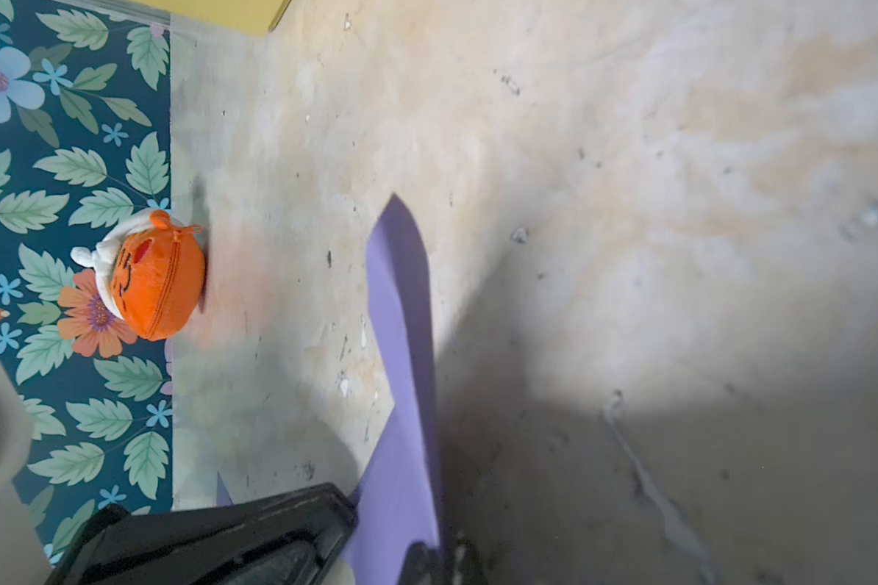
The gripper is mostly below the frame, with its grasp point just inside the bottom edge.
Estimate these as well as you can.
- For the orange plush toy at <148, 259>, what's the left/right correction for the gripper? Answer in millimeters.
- Left: 213 millimeters
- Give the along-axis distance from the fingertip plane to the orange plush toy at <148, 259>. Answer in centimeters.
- 27.7 centimeters
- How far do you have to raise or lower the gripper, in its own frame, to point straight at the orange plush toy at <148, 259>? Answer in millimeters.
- Down: 60 millimeters
